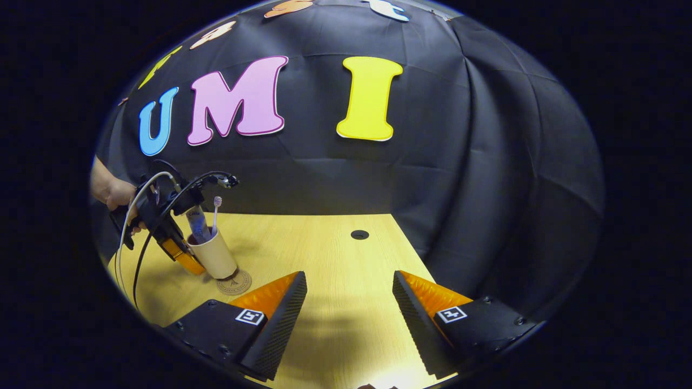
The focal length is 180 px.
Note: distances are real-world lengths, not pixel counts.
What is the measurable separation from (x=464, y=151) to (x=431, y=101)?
0.658ft

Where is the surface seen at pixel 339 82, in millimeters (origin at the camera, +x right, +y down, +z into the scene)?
(-22, -366, 378)

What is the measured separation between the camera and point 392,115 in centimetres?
42.9

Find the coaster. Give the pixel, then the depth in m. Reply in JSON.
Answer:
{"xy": [235, 282], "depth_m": 0.281}

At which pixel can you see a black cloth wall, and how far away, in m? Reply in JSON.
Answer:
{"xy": [486, 162], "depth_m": 0.379}

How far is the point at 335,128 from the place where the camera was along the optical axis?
44.9cm

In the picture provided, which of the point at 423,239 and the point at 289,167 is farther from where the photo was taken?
the point at 423,239

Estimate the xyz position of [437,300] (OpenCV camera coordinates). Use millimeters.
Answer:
(58, 74, 83)

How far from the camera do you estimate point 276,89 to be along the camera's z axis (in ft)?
1.22

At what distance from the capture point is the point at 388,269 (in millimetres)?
354

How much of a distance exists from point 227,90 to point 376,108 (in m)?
0.47

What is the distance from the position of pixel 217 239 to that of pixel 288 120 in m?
0.39

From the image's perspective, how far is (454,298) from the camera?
80 millimetres

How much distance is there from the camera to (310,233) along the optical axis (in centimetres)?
50.0

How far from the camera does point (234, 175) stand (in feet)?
1.63

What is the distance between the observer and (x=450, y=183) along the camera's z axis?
1.603 feet

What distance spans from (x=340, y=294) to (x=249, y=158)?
49.3 centimetres

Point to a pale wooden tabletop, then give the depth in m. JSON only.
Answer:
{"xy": [324, 254], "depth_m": 0.410}

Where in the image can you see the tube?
(198, 227)

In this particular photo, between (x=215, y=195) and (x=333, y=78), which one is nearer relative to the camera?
(x=333, y=78)

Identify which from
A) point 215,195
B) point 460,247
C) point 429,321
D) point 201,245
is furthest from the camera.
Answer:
point 215,195
